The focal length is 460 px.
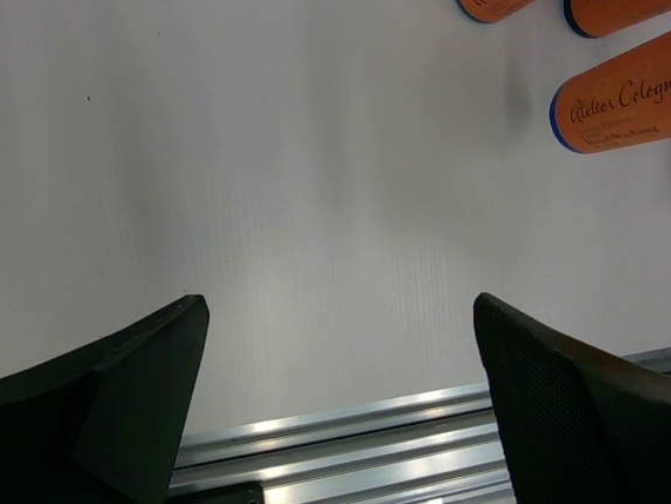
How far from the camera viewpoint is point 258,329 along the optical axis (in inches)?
14.33

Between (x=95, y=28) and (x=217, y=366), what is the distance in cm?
25.8

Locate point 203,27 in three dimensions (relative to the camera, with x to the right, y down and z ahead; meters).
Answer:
(-0.094, -0.159, 0.322)

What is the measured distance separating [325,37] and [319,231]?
0.480ft

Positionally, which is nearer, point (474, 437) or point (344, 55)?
point (344, 55)

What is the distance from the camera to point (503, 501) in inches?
17.31

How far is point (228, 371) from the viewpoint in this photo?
1.195 feet

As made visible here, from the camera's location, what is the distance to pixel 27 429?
67 millimetres

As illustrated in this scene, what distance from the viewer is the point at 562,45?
383 mm

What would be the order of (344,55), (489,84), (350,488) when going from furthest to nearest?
(350,488), (489,84), (344,55)

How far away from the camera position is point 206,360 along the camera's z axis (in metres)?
0.359

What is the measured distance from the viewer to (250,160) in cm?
34.3

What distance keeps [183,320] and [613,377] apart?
10.4 centimetres

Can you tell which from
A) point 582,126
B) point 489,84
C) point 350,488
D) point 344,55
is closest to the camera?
point 582,126

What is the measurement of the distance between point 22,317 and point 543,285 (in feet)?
1.383

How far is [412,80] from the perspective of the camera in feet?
1.183

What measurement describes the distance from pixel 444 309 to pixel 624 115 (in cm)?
19.8

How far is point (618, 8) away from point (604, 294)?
0.244 meters

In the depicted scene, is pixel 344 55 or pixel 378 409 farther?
pixel 378 409

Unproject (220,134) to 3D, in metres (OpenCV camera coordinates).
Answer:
(-0.084, -0.086, 0.336)

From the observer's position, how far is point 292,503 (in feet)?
1.289

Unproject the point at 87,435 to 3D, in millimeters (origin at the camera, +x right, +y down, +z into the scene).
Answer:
(-45, 33, 83)

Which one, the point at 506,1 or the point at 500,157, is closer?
the point at 506,1
